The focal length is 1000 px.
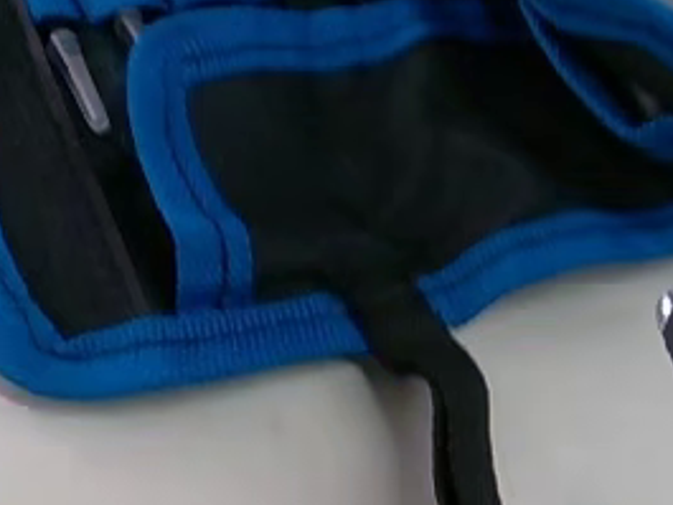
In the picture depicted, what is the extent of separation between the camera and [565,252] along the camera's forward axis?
0.609ft

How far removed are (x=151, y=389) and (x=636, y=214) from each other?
99 millimetres

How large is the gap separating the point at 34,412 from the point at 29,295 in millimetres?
20

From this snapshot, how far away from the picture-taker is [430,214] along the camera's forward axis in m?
0.18

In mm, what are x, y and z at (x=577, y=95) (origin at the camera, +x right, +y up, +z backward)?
(48, 32, -206)

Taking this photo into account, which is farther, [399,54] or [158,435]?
[399,54]

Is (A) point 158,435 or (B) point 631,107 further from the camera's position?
(B) point 631,107

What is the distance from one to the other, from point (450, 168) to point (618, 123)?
0.121 ft

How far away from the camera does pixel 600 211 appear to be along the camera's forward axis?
0.632 feet

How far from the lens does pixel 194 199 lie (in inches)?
6.69

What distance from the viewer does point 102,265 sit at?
163mm

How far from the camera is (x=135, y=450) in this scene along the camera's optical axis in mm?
148

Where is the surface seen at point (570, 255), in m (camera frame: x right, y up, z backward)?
(0.042, 0.000, -0.186)

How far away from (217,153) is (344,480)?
62 millimetres

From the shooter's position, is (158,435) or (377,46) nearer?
(158,435)

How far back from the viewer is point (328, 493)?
15.1cm

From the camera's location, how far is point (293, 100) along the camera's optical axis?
0.19 meters

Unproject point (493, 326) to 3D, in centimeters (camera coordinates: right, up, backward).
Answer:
(2.7, -1.3, -17.5)

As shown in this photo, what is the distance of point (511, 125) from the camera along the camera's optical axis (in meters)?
0.20

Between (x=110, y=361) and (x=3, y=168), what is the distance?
42 mm

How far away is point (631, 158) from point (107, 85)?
0.10 meters
